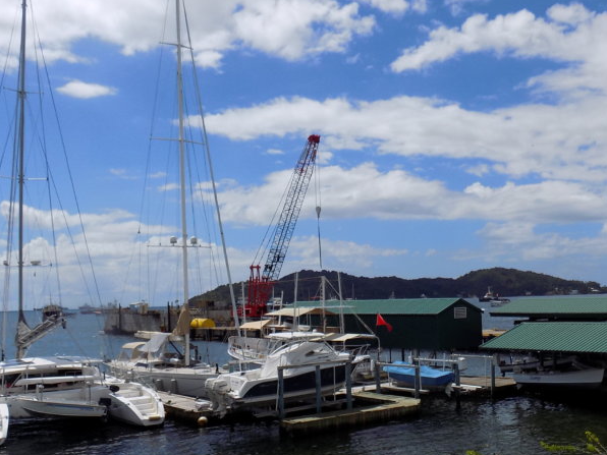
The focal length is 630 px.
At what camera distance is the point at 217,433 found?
101ft

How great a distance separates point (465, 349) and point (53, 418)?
98.3ft

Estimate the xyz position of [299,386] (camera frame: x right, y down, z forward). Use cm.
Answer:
(-16, 819, 3211)

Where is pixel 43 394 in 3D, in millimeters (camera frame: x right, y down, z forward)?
(-12606, 8213, 31482)

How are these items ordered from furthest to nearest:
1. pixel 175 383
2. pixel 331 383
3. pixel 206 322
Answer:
pixel 206 322 > pixel 175 383 > pixel 331 383

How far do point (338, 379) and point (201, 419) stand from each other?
293 inches

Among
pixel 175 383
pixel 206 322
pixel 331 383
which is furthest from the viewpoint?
pixel 206 322

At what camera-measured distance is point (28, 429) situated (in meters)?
33.5

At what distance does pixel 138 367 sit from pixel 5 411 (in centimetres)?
1188

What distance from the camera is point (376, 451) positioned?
2587 cm

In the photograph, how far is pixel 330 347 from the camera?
33.7 metres

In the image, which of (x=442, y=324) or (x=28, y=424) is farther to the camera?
(x=442, y=324)

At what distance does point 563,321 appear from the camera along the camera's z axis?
41985 millimetres

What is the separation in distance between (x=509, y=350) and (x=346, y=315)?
801 inches

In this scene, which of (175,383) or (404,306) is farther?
(404,306)

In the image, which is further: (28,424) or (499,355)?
(499,355)

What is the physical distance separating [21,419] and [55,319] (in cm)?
616

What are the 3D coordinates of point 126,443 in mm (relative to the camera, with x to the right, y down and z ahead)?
(-8111, 10015, 29306)

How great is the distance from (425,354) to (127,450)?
3037 cm

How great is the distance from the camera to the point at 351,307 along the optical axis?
181 ft

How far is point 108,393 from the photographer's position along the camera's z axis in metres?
32.6

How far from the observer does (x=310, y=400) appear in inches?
1296

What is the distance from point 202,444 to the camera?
28435 millimetres
